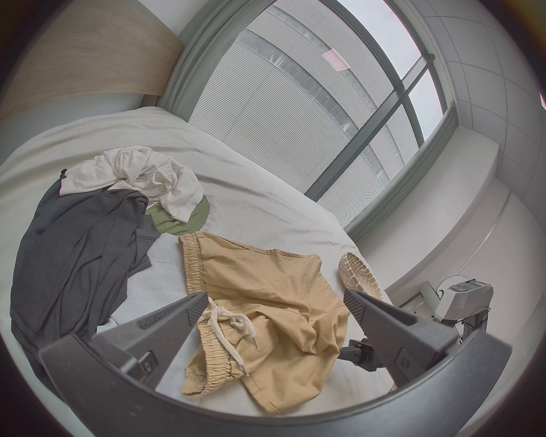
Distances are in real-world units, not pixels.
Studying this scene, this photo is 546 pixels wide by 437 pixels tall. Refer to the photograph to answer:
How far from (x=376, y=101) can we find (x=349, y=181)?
0.929 metres

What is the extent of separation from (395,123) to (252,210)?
1825 mm

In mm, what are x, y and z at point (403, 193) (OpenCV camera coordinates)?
(1749, -334, 1542)

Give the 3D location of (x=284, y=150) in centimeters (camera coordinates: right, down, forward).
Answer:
(11.4, -61.6, 125.4)

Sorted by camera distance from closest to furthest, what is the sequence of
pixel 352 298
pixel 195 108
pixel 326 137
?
pixel 352 298 → pixel 195 108 → pixel 326 137

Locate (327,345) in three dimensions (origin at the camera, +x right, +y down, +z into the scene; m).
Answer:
(0.099, 0.228, 0.204)

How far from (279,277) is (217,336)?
24.2 cm

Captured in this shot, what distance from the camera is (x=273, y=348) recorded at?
0.656 ft

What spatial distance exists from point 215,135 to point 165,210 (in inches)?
40.59

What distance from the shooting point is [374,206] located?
1594 mm

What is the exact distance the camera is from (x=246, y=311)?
20.2 centimetres

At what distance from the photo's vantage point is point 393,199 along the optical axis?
1.574 meters

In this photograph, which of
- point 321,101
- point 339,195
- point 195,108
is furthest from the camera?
point 339,195

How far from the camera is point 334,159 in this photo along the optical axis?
1.408 meters

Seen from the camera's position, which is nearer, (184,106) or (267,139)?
(184,106)

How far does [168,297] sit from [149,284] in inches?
1.29

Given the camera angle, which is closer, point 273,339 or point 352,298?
point 352,298

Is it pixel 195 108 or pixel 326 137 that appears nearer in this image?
pixel 195 108

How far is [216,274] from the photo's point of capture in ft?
0.716

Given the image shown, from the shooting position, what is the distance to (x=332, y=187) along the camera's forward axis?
4.833 feet

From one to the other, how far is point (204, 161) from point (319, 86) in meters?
1.165

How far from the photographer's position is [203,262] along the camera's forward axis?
0.222 metres

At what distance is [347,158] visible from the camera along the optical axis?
1.291 metres
